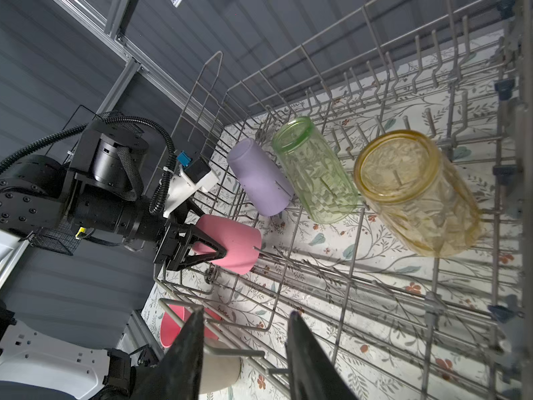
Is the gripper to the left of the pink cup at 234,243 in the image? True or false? False
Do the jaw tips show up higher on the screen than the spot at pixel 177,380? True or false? True
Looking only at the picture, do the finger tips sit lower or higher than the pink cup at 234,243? Lower
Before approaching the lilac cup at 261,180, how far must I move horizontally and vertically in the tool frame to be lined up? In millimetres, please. 21 to the right, 62 down
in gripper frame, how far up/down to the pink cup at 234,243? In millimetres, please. 134 down
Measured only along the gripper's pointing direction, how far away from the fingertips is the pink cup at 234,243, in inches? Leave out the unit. 8.9
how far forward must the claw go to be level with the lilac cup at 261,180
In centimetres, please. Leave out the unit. 29.7
